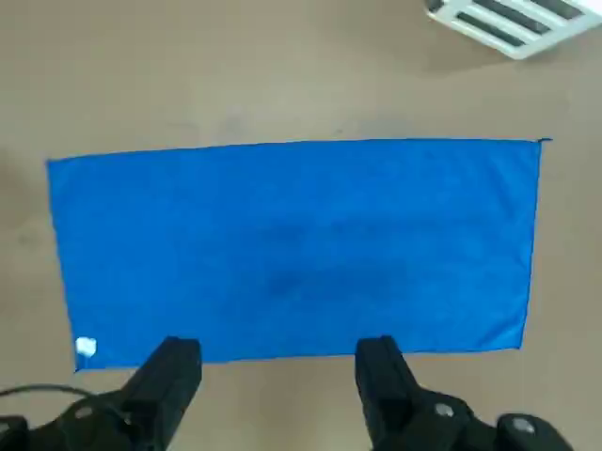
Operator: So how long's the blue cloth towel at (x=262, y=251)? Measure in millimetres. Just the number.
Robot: 742
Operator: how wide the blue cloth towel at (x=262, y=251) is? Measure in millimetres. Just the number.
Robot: 340
